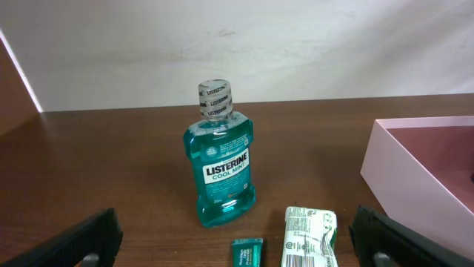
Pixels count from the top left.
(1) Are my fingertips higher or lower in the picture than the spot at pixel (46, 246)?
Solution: higher
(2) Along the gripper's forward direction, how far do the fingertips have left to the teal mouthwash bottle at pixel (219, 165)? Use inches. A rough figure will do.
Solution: 6 in
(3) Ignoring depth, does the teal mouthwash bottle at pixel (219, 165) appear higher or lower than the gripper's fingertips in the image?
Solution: higher
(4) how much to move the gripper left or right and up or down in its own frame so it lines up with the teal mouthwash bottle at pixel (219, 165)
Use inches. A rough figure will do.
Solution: 1 in to the left; 3 in down
